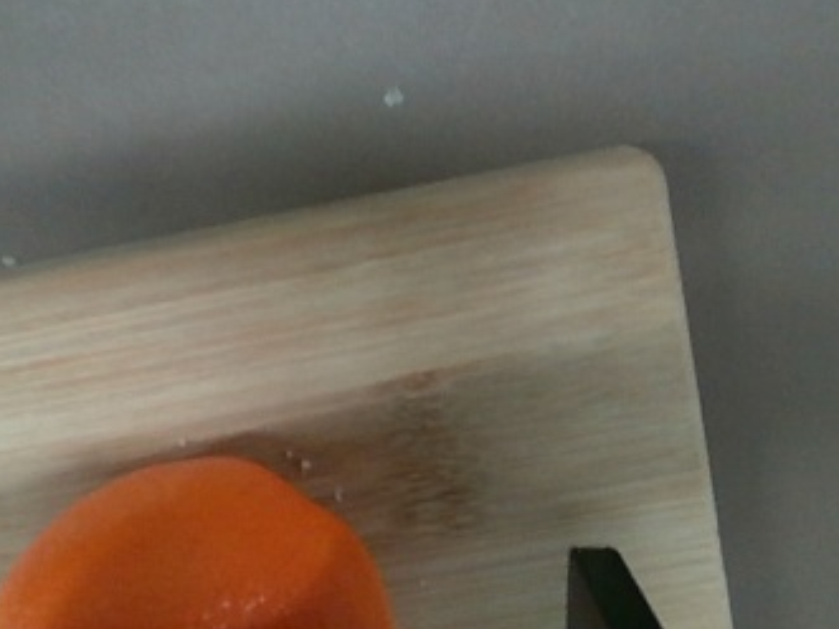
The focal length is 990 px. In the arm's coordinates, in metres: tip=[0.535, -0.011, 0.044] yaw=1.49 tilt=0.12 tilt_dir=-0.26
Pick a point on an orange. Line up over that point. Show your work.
Orange: pixel (264, 607)
Spot straight below the gripper: (281, 564)
Offset right in the picture: about -0.002 m
Offset up in the picture: about -0.003 m
Picture right, in the arm's axes = (cos(yaw), sin(yaw)) = (cos(1.49), sin(1.49)) = (0.081, 0.997)
Picture up, in the arm's axes = (-sin(yaw), cos(yaw)) = (-0.997, 0.081)
Move = offset right * picture right + offset up * picture up = -0.002 * (0.081, 0.997) + (-0.003) * (-0.997, 0.081) = (0.003, -0.002) m
Goal = tip + move = (0.535, -0.011) + (0.003, -0.002) = (0.538, -0.013) m
Length of the move = sqrt(0.003^2 + (-0.002)^2) = 0.004 m
Lined up before the move (within 0.02 m)? 0.004 < 0.02, so yes
